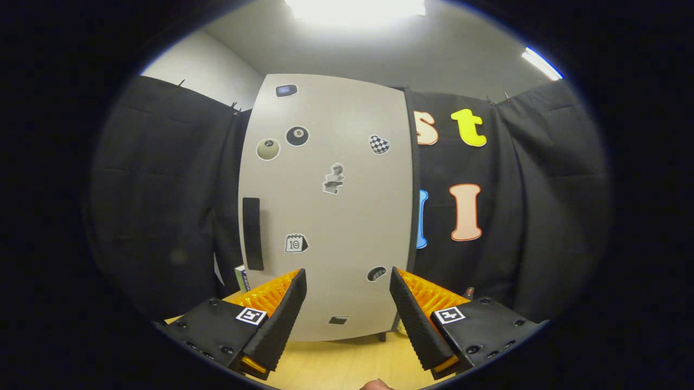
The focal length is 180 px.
For the surface at 455,122 versus the surface at 495,232, closer to the camera is the surface at 495,232.
The range from the camera to the surface at 448,249 is 957mm.
The range from the camera to the surface at 436,207 is 1003mm.
The range from the camera to the surface at 444,196 is 992mm.
The surface at 432,279 appears at a camera distance of 964mm.
The distance from the camera to the surface at 419,102 is 1071mm.
